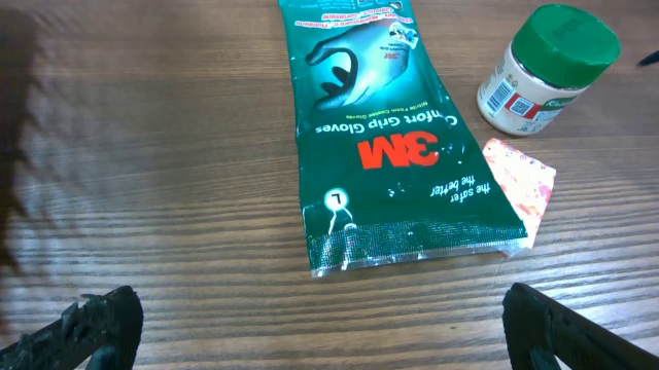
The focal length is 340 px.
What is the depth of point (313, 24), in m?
0.312
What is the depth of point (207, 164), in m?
0.246
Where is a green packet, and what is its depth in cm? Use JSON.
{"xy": [404, 201], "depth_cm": 21.9}
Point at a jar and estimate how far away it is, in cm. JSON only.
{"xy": [563, 47], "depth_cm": 23.0}
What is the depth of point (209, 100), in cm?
27.5
